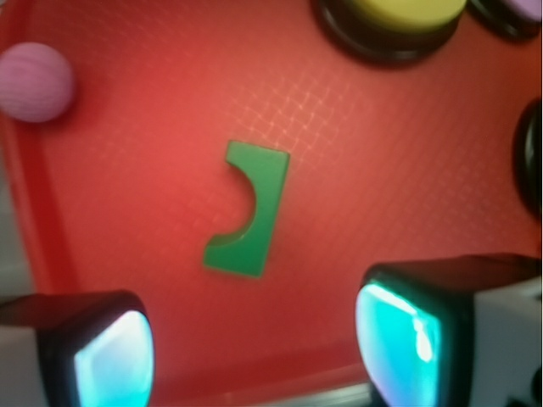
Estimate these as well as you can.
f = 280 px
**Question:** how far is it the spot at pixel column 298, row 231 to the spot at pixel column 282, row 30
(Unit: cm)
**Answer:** 11.7 centimeters

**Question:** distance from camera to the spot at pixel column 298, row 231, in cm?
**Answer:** 16.4 centimeters

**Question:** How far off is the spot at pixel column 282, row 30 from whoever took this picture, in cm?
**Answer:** 15.8 centimeters

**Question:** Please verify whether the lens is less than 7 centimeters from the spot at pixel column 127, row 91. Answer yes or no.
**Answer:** no

